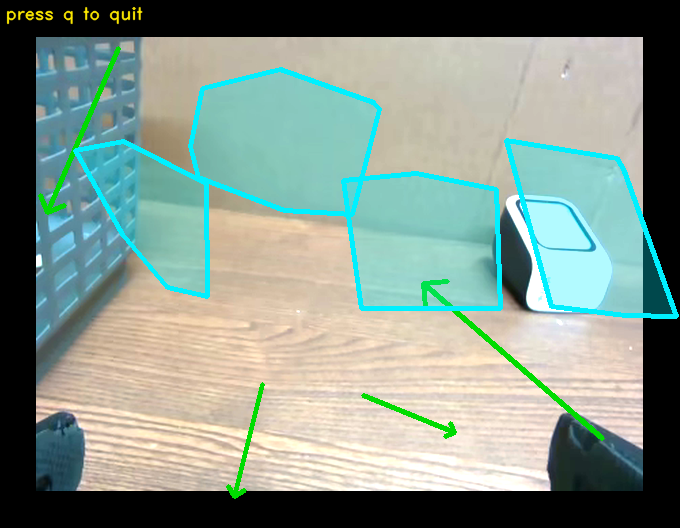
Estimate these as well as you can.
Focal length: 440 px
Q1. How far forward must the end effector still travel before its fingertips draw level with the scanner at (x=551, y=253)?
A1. 34.9 centimeters.

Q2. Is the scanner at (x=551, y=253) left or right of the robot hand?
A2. For the scanner at (x=551, y=253), it's right.

